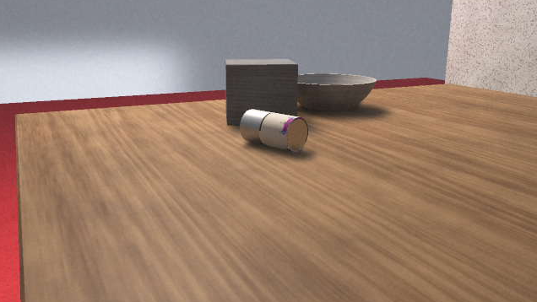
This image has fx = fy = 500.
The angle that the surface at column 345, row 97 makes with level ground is 55°.
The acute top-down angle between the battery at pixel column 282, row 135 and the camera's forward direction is 47°.
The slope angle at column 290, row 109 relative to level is 90°.
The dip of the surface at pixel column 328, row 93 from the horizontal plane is 62°.
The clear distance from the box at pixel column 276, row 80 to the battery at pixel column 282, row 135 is 7 cm.
